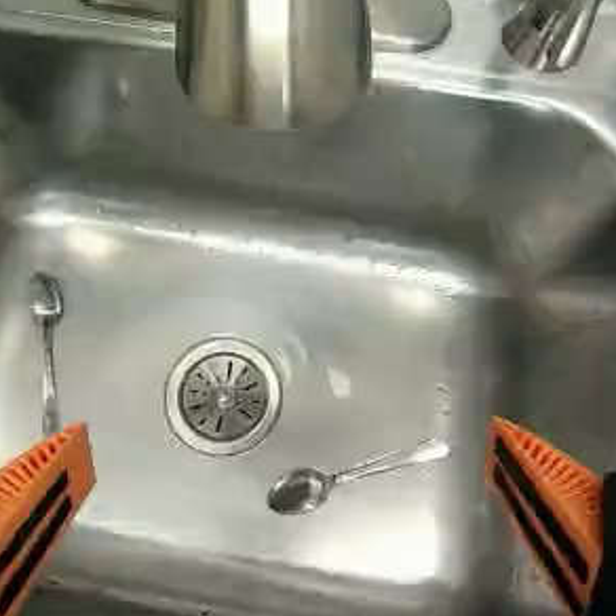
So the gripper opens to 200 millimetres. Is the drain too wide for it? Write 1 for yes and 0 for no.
0
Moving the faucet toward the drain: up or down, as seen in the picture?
Down.
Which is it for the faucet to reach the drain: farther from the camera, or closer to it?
Farther.
